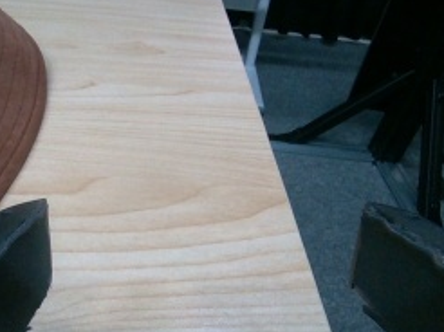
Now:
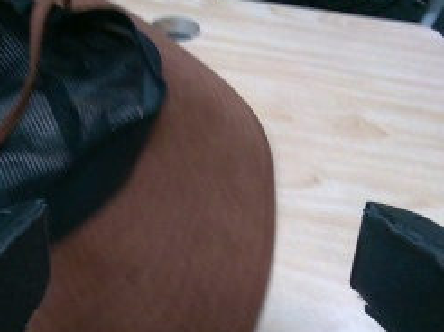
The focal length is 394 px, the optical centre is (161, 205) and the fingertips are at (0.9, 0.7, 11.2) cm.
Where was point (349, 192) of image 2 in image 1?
[124, 89]
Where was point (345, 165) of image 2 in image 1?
[123, 71]
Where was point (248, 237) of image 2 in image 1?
[9, 122]
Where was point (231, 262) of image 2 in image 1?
out of view
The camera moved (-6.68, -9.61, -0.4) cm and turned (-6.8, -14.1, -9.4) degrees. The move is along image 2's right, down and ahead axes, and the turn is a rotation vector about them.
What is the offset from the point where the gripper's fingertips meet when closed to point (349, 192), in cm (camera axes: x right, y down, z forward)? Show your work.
Match in image 1: (124, 89)
Lens distortion: small
Corrected for the turn = (124, 89) rotated by (6.8, 14.1, 9.4) degrees = (247, 37)
Parallax in y = 37 - 192 = -155 px
Pixels from centre = 37 - 205 = -168 px
Depth = (focal length · move down - pixels from centre · move ahead) / parallax = (394 · (-9.61) - (-168) · (-0.4)) / (-155) = (-3786.34 - 67.2) / (-155) = -3853.54 / (-155) = 24.9 cm
Right of the camera = (x - centre x) · depth / focal length = (349 - 161) · 24.9 / 394 = 11.9 cm
Down from the camera = (y - centre y) · depth / focal length = (192 - 205) · 24.9 / 394 = -0.8 cm
From the fingertips = (right, down, depth) - fingertips = (11.9, -0.8, 24.9) - (0.9, 0.7, 11.2) = (11.0, -1.5, 13.7) cm
Would the fingertips close on that exact spot? no
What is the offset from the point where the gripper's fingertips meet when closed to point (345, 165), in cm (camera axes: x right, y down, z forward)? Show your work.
Match in image 1: (123, 71)
Lens distortion: small
Corrected for the turn = (123, 71) rotated by (6.8, 14.1, 9.4) degrees = (249, 18)
Parallax in y = 18 - 165 = -147 px
Pixels from centre = 18 - 205 = -187 px
Depth = (focal length · move down - pixels from centre · move ahead) / parallax = (394 · (-9.61) - (-187) · (-0.4)) / (-147) = (-3786.34 - 74.8) / (-147) = -3861.14 / (-147) = 26.3 cm
Right of the camera = (x - centre x) · depth / focal length = (345 - 161) · 26.3 / 394 = 12.3 cm
Down from the camera = (y - centre y) · depth / focal length = (165 - 205) · 26.3 / 394 = -2.7 cm
From the fingertips = (right, down, depth) - fingertips = (12.3, -2.7, 26.3) - (0.9, 0.7, 11.2) = (11.4, -3.4, 15.1) cm
Would the fingertips close on that exact spot? no
